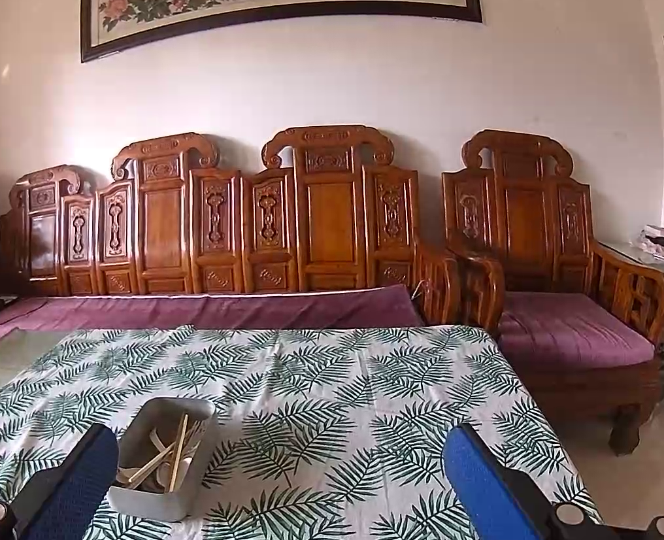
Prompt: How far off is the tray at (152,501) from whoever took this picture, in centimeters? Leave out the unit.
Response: 38.1

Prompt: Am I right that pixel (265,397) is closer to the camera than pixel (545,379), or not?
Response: yes

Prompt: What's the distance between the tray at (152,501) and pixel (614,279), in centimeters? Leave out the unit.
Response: 164.9

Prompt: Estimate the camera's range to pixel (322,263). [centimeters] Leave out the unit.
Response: 158.2

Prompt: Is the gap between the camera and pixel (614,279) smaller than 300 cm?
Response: yes

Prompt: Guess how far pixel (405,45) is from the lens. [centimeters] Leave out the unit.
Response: 147.2

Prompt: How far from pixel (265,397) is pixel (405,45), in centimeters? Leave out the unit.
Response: 147.2

